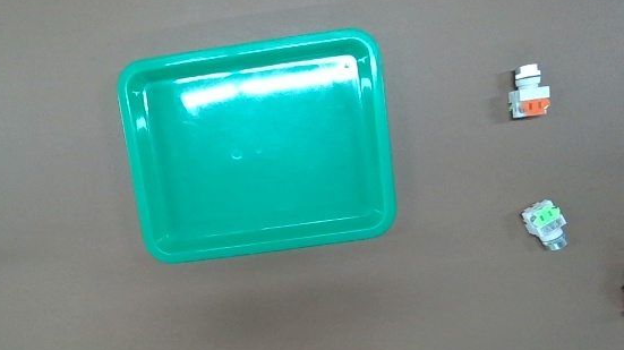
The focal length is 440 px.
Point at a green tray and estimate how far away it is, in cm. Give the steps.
Position in the image: (256, 145)
Opposite edges: (130, 165), (389, 129)
Span in the image = √((389 - 130)² + (165 - 129)²) = 261 px
Actual span ≈ 33.2 cm
Depth = focal length × actual span / span in the image = 440 × 33.2 / 261 = 56.0 cm
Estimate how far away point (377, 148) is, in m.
0.554
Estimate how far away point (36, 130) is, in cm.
59.0
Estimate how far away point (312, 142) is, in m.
0.580
